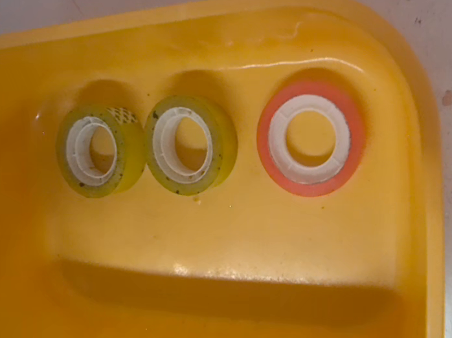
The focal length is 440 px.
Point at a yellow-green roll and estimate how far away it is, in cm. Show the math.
Pixel: (94, 181)
Endpoints: (100, 106), (100, 196)
Size in pixels = 196 - 106 = 90 px
Physical size ≈ 4.6 cm
Depth = focal length · physical size / size in pixels = 440 · 4.6 / 90 = 22.5 cm
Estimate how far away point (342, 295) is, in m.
0.224
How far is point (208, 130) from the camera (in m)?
0.217
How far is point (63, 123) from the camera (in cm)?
24.5
